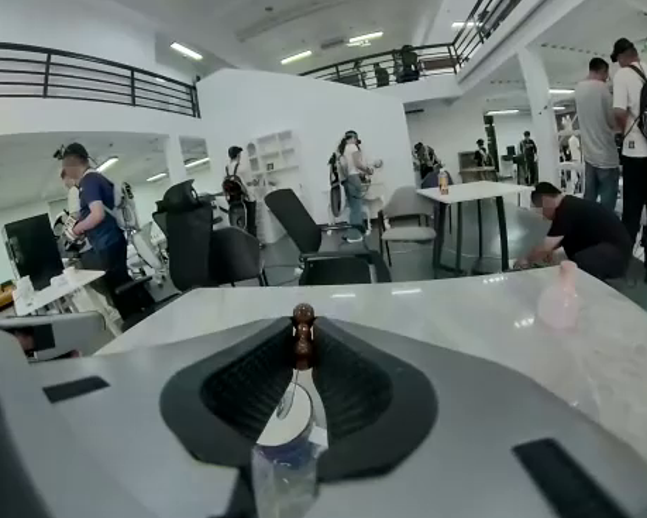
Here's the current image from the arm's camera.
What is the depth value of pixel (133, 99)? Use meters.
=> Estimated at 2.02 m.
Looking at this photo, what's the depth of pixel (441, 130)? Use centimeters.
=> Roughly 372 cm.
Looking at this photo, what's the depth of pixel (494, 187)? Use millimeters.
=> The depth is 1210 mm.
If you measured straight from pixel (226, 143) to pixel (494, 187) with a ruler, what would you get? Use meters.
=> ~4.01 m
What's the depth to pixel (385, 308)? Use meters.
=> Depth: 0.41 m.
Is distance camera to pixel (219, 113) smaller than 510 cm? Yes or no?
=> Yes.
